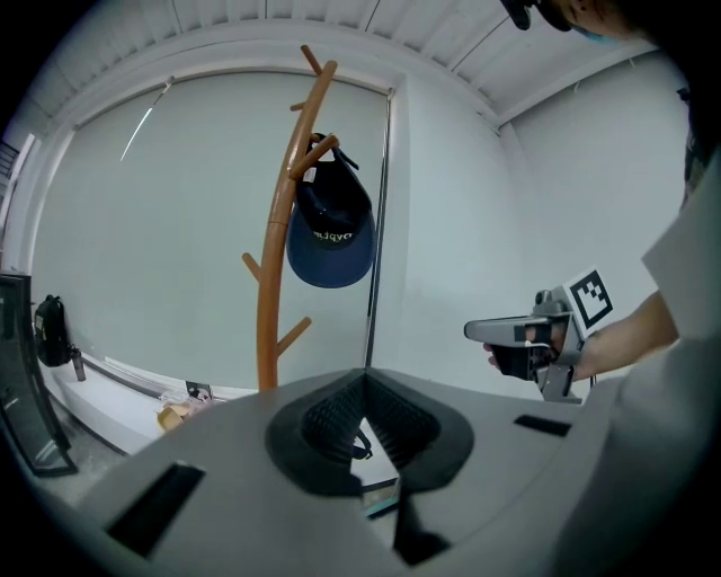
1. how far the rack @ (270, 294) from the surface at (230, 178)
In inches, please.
30.5
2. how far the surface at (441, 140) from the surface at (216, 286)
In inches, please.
47.2
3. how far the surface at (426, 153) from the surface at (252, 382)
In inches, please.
51.1
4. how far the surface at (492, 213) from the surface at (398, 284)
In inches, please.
24.4
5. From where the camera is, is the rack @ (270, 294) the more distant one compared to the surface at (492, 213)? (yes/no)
no
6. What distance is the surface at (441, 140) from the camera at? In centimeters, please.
59.9
